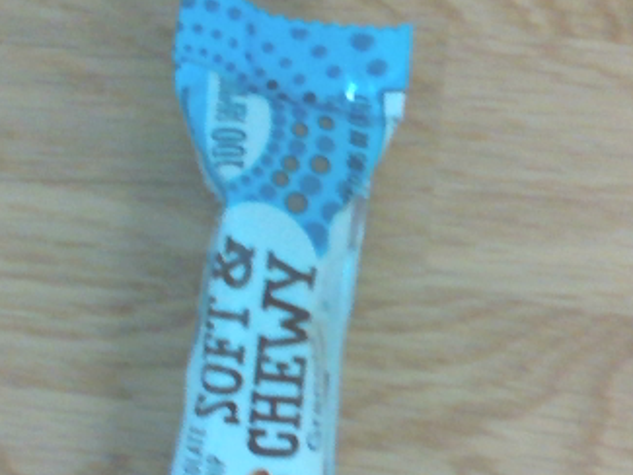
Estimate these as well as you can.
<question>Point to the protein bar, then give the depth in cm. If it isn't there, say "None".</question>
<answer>column 258, row 421, 19.3 centimeters</answer>
